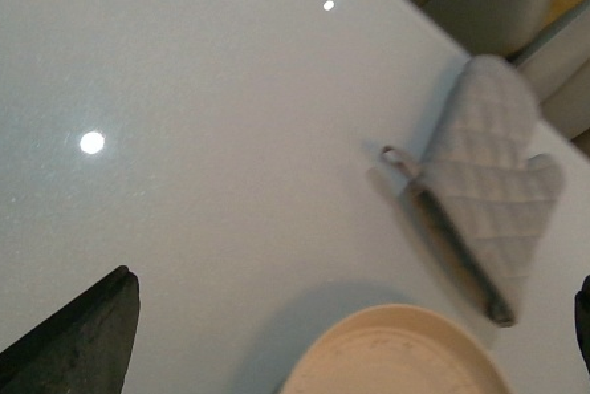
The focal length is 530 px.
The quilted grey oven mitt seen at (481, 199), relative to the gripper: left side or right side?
right
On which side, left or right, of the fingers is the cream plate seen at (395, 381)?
right
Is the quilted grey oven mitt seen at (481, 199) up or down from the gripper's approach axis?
down
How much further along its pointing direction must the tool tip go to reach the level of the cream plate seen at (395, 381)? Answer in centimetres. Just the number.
16.8
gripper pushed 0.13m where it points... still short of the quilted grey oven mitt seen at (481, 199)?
Yes
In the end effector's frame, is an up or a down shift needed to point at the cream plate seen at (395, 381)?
down
